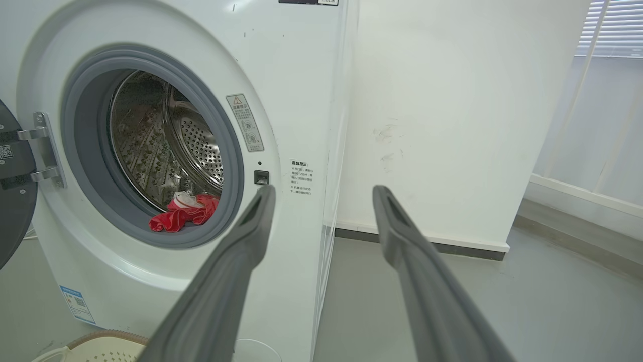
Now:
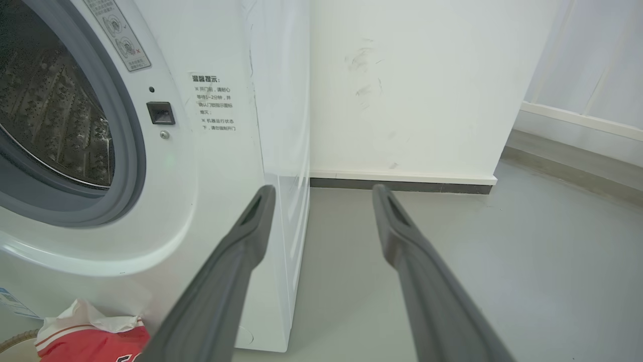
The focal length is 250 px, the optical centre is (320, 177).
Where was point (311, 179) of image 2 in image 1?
[336, 229]
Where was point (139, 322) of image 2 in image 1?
hidden
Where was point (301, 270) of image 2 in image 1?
[322, 313]
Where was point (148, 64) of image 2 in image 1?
[262, 149]
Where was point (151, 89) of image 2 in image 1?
[259, 163]
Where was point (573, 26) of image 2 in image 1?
[579, 113]
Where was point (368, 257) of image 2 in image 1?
[384, 308]
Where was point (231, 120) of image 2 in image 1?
[309, 188]
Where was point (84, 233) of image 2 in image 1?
[171, 253]
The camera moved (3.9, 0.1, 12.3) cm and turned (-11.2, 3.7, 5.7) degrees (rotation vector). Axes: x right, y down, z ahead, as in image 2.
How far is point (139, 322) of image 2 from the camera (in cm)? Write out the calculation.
Match in image 1: hidden, so can't triangulate
Depth by eye ≈ 41.9 cm
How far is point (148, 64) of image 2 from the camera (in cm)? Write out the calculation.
Match in image 1: (262, 149)
Lens distortion: small
Without the rotation = (262, 149) rotated by (11.2, -3.7, -5.7) degrees = (237, 104)
Shift in x = 237 - 148 = 89 px
Pixels from centre = 237 - 320 = -83 px
Depth = (focal length * move right - pixels from centre * move ahead) / shift = (250 * 3.9 - (-83) * 12.3) / 89 = (975 - (-1020.9)) / 89 = 1995.9 / 89 = 22.4 cm
